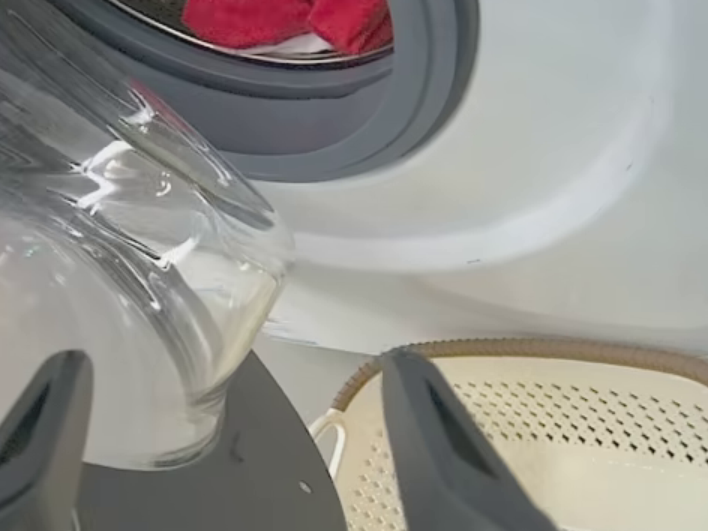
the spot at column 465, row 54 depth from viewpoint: 30 centimeters
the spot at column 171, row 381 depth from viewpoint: 27 centimeters
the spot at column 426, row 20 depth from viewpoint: 28 centimeters
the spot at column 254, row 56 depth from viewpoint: 48 centimeters
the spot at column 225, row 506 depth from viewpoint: 26 centimeters
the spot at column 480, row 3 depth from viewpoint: 27 centimeters
